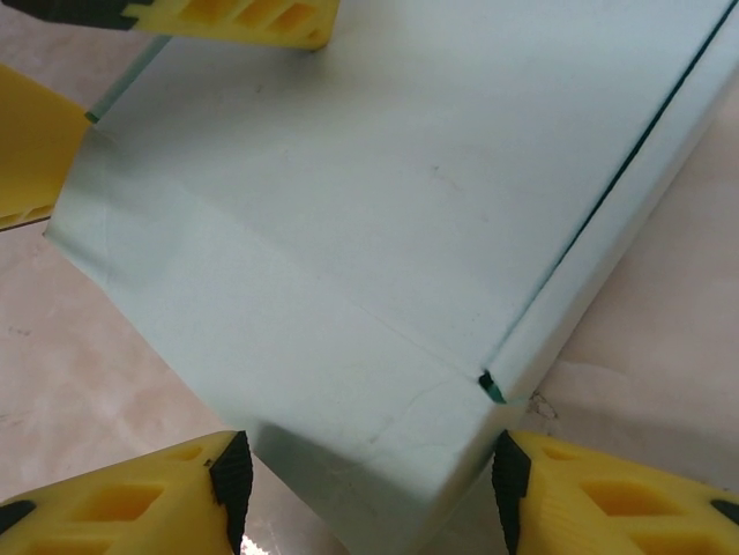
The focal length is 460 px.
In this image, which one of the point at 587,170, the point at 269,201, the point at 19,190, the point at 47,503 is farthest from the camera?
the point at 19,190

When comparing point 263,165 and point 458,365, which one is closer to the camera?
point 458,365

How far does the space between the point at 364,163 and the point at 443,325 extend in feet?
0.14

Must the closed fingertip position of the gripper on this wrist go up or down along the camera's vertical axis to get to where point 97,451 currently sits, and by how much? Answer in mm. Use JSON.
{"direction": "down", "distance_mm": 19}

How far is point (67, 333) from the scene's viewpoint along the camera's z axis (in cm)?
16.8

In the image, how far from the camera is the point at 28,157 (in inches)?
5.47

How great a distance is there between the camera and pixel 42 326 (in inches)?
6.86

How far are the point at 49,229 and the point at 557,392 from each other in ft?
0.54

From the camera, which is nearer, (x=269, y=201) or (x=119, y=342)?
(x=269, y=201)

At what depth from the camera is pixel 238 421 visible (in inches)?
4.20

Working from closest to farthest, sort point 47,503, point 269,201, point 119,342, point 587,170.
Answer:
point 47,503
point 587,170
point 269,201
point 119,342

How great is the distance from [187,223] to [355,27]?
0.07m

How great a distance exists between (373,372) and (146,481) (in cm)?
4.3

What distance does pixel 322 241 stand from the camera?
10.0 cm

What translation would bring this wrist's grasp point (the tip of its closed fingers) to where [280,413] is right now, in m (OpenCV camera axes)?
(-0.020, -0.007, 0.006)

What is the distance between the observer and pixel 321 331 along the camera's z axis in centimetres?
9.6

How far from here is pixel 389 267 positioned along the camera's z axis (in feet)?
0.30

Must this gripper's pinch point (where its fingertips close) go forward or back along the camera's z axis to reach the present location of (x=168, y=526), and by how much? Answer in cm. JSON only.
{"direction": "back", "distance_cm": 3.4}

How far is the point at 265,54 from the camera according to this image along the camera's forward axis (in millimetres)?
125

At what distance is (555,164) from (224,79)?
9.4cm

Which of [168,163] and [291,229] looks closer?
[291,229]

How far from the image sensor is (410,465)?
0.09 m

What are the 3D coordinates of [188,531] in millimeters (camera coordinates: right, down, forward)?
(-26, 36, 65)

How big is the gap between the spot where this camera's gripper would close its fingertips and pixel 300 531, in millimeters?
40

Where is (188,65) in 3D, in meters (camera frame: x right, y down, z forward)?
(-0.055, -0.066, 0.136)

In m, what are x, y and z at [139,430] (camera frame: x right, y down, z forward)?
(-0.073, 0.047, 0.142)

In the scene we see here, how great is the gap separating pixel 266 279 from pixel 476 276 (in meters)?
0.05
